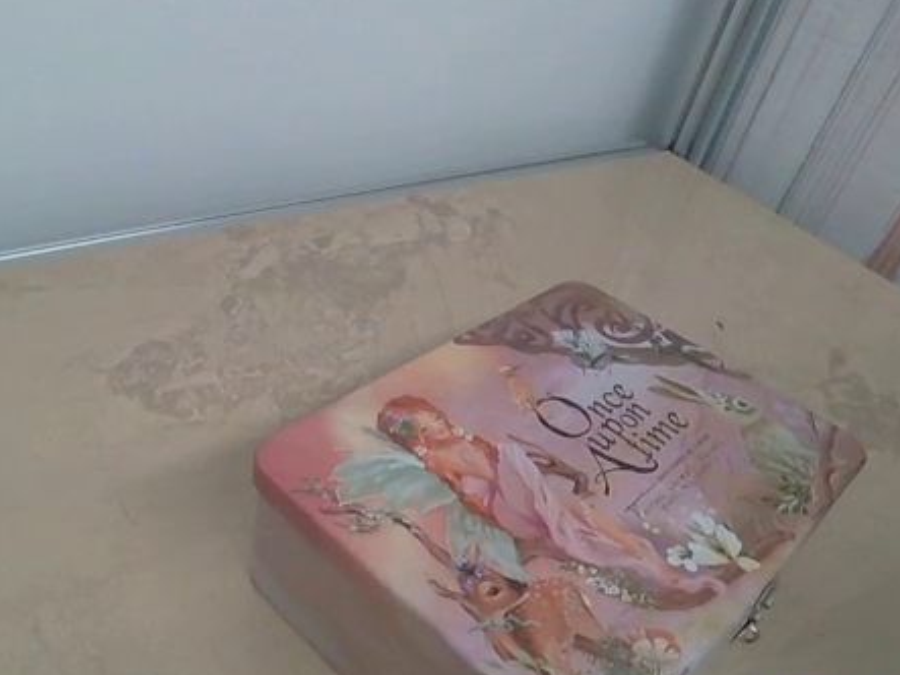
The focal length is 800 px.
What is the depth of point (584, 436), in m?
0.361
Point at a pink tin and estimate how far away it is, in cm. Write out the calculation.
Location: (523, 531)
Edge pixels: (399, 369), (699, 661)
Size in the image = √((699 − 399)² + (661 − 369)²) = 419 px
Real size ≈ 17.8 cm
Distance from the camera = focal length × real size / size in the image = 800 × 17.8 / 419 = 34.0 cm
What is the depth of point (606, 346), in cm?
41.3
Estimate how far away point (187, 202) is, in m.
0.697
